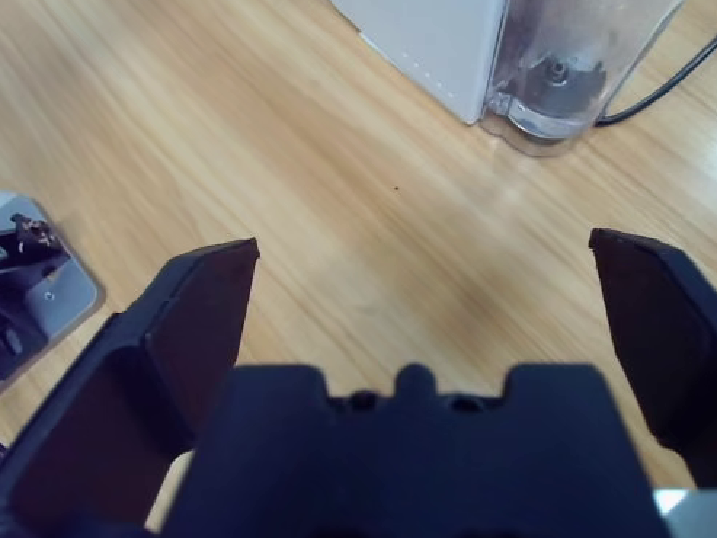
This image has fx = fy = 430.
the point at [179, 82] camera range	36 centimetres
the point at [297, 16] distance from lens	37 centimetres
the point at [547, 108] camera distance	26 centimetres
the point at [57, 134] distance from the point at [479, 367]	36 centimetres
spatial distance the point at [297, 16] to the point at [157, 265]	23 centimetres
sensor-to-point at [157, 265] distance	32 centimetres
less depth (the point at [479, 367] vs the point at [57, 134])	the point at [479, 367]
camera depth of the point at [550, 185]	30 centimetres
